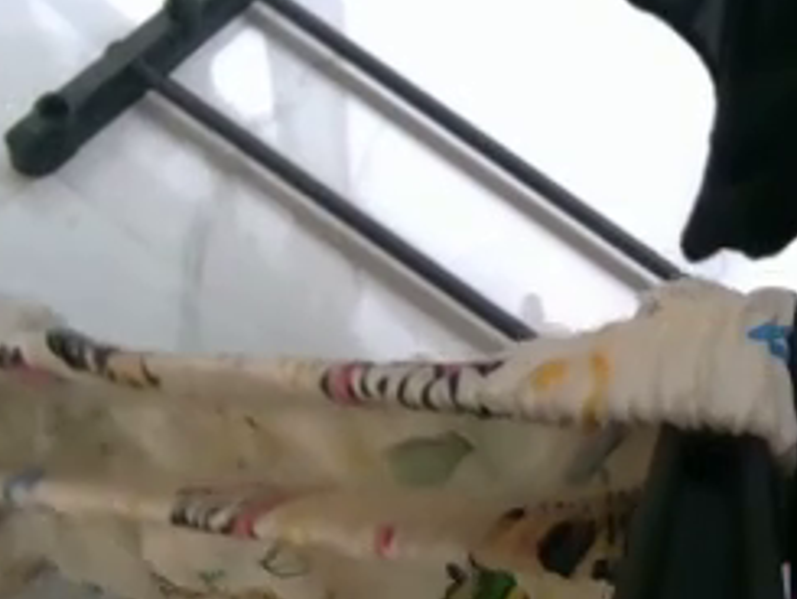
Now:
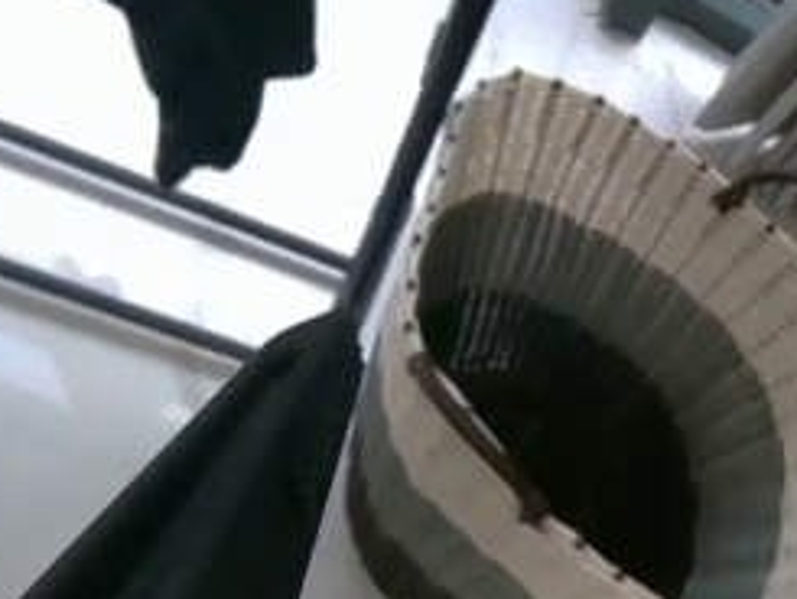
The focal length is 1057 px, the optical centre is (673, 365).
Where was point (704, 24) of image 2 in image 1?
out of view
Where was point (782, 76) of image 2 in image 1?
out of view
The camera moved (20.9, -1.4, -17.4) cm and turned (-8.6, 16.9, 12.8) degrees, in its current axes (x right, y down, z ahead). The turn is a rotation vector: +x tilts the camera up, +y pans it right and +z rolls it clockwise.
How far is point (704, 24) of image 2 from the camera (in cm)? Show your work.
Same point in image 1: out of view, so can't triangulate
Depth by eye ≈ 159.1 cm
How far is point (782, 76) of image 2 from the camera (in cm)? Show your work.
Same point in image 1: out of view, so can't triangulate
Depth by eye ≈ 145.4 cm
